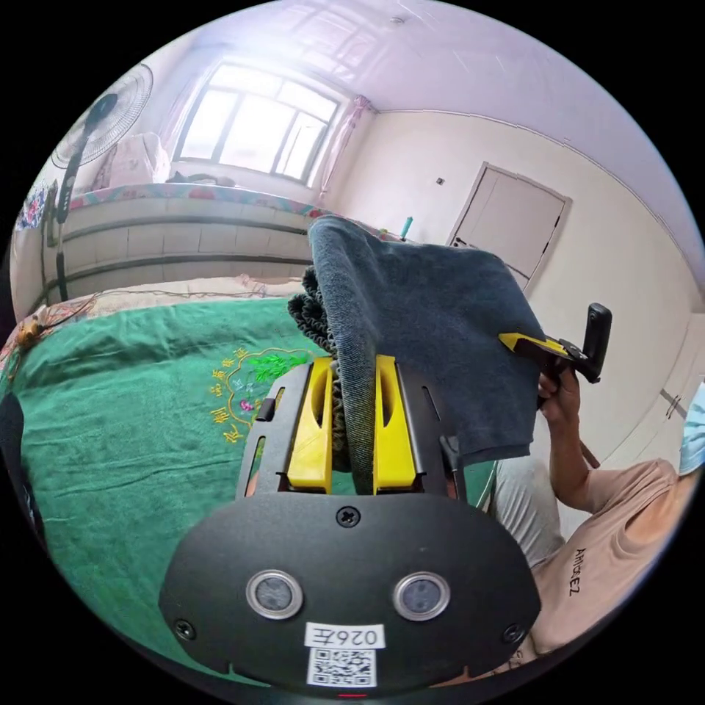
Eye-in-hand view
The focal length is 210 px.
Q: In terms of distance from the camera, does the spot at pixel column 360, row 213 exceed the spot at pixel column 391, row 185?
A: yes
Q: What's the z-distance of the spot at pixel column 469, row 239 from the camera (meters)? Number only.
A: 2.00
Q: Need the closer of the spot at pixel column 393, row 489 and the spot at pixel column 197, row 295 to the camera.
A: spot at pixel column 393, row 489
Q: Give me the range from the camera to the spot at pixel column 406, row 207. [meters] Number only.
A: 2.41
